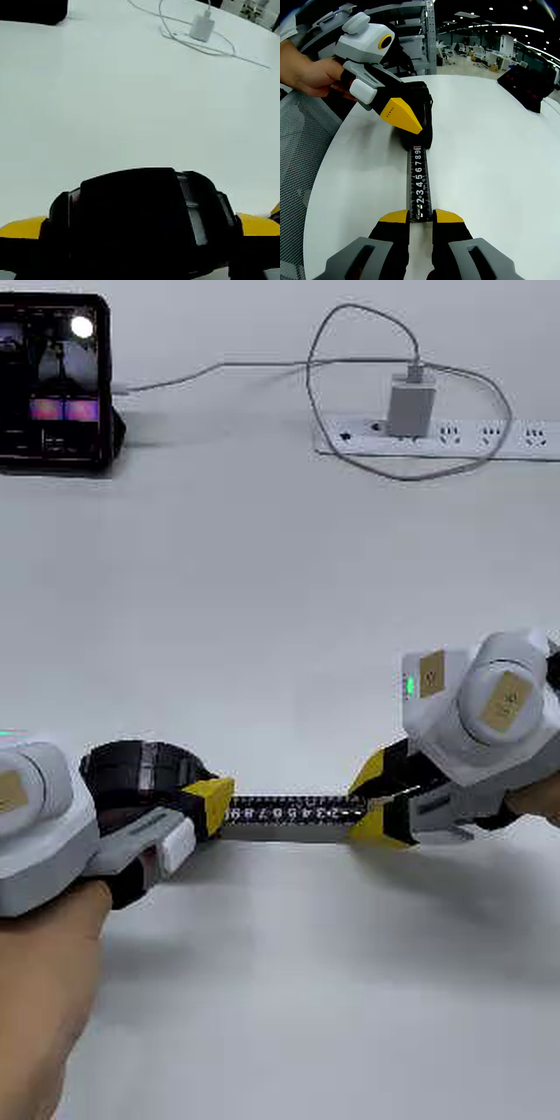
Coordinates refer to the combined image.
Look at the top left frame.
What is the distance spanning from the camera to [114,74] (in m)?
0.290

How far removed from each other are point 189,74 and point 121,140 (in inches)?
7.62

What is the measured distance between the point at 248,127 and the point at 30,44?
0.329m

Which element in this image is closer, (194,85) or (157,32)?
(194,85)

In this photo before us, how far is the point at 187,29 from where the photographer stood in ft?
1.738

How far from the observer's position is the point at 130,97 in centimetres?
26.5

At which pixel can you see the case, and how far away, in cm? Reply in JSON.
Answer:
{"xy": [137, 236], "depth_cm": 7.7}

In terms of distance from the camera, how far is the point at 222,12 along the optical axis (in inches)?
36.94

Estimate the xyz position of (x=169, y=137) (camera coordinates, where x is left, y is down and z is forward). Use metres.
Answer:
(-0.030, -0.003, 0.237)

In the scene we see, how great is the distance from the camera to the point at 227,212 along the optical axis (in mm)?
92

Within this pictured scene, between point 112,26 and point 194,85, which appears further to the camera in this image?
point 112,26

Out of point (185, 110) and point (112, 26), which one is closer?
point (185, 110)

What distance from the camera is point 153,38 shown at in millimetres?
415

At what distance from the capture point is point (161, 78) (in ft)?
1.035

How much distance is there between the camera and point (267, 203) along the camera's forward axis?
208 millimetres

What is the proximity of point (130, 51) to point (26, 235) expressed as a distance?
325 millimetres

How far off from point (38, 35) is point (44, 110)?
0.580 ft

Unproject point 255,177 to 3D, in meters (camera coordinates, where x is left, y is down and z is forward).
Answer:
(-0.124, 0.044, 0.229)
